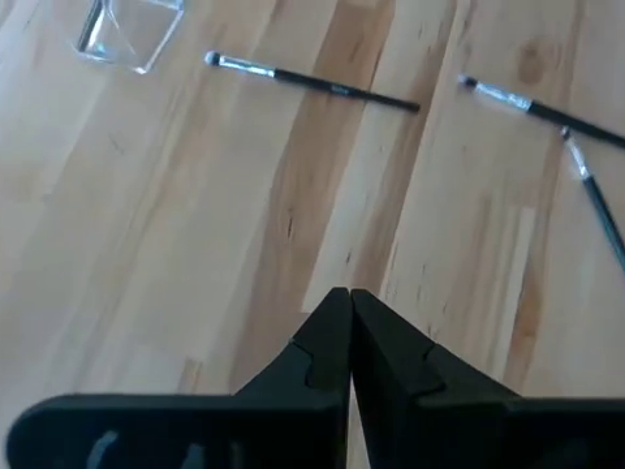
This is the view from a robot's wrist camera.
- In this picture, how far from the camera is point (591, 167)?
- 29.2cm.
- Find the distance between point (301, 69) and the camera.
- 30.2cm.
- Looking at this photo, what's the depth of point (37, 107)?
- 28.9cm.
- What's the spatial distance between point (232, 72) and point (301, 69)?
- 4.9cm.
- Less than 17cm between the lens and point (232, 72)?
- Nope.
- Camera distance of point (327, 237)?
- 27.4cm.
